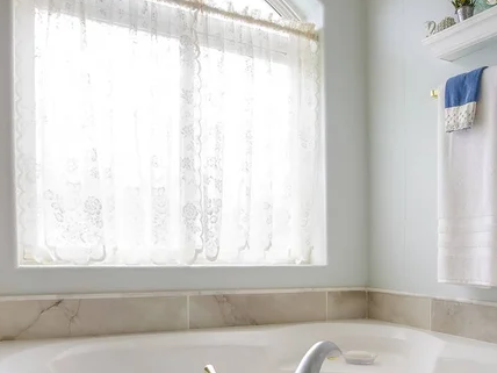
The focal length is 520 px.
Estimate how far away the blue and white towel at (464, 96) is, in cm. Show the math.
Edges: (466, 72), (454, 132)
Real span ≈ 20.9 cm
Apparent span = √((466 - 454)² + (132 - 72)²) = 61 px
Distance from the camera = focal length × real span / apparent span = 520 × 20.9 / 61 = 178.2 cm
